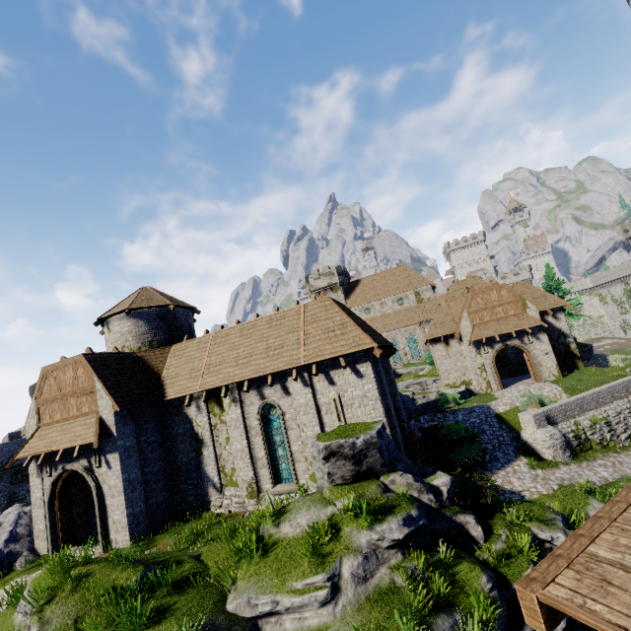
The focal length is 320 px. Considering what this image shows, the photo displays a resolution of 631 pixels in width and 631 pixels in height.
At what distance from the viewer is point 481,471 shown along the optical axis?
16812mm

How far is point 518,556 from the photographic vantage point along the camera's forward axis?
991cm

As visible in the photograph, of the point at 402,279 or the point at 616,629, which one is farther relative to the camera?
the point at 402,279

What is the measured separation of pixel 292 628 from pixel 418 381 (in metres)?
31.9

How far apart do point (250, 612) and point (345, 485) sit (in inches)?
167

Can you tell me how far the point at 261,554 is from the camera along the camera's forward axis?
9.16 metres

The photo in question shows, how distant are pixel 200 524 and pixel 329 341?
10.2 m

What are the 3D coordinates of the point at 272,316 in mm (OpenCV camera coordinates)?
(-2370, 82, 17438)

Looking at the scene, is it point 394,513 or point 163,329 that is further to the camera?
point 163,329

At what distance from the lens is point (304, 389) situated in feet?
48.6

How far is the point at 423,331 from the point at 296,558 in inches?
1788

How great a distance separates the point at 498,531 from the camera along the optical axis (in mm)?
10773

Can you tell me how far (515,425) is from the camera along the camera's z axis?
816 inches

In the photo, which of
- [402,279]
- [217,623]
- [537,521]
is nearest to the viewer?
[217,623]

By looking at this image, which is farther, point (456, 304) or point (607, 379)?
point (456, 304)

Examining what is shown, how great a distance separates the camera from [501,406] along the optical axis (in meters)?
23.3

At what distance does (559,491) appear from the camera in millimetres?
13477

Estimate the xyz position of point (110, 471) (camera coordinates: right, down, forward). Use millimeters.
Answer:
(-9433, 7205, 14547)

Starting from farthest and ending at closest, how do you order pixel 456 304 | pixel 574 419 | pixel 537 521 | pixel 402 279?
pixel 402 279 → pixel 456 304 → pixel 574 419 → pixel 537 521

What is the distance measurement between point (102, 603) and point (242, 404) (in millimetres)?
8408

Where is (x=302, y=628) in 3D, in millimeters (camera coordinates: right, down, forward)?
(-324, 7612, 7672)

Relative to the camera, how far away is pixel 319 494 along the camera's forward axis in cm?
1065

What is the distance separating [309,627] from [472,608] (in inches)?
159
